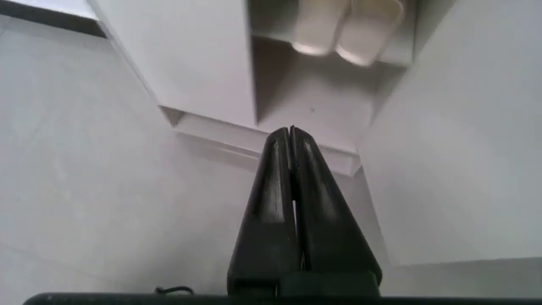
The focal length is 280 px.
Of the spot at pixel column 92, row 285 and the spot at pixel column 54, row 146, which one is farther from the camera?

spot at pixel column 54, row 146

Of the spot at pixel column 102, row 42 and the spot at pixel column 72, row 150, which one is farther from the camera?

spot at pixel column 102, row 42

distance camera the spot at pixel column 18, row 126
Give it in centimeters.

81.0

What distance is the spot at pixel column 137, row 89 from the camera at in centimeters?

83.4

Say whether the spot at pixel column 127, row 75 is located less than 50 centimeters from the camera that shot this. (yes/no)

no

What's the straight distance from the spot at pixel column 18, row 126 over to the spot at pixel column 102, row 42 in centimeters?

35.9

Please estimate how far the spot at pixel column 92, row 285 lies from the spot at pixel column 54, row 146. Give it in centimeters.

40.7

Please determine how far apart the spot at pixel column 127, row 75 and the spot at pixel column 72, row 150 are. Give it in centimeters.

27.2

